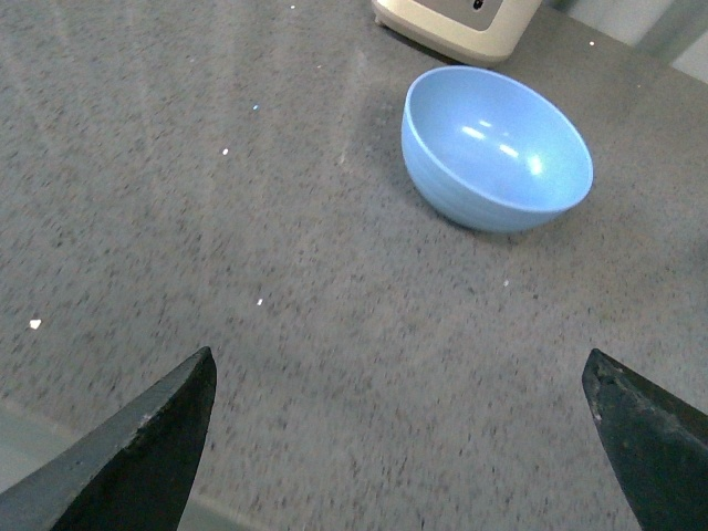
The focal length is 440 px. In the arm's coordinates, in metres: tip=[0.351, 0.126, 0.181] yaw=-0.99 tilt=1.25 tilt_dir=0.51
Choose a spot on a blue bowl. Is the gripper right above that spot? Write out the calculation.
Blue bowl: pixel (495, 157)
Spot straight below the gripper: (304, 502)
Offset right in the picture ≈ 0.128 m
Offset up in the picture ≈ 0.250 m
Picture right, in the arm's axes = (cos(yaw), sin(yaw)) = (cos(-0.99), sin(-0.99)) = (0.549, -0.836)
Picture up, in the arm's axes = (-sin(yaw), cos(yaw)) = (0.836, 0.549)
Move = offset right × picture right + offset up × picture up = 0.128 × (0.549, -0.836) + 0.250 × (0.836, 0.549) = (0.279, 0.030) m
Target = tip + move = (0.351, 0.126) + (0.279, 0.030) = (0.630, 0.156) m
Distance to move = √(0.279² + 0.030²) = 0.281 m
Lined up (within 0.02 m)? 0.281 ≥ 0.02, so no
